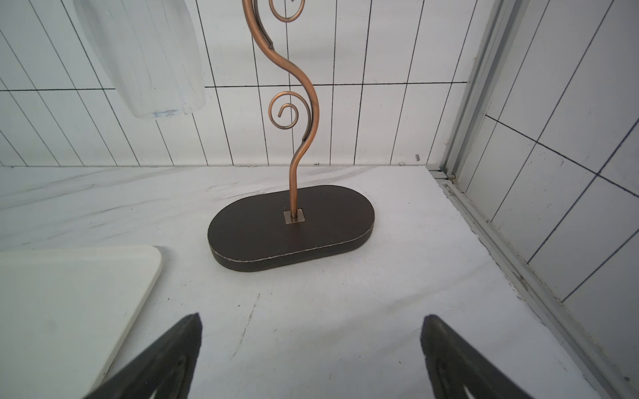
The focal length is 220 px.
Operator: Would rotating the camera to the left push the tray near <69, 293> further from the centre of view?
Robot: no
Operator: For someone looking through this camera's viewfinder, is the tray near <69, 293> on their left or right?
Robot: left
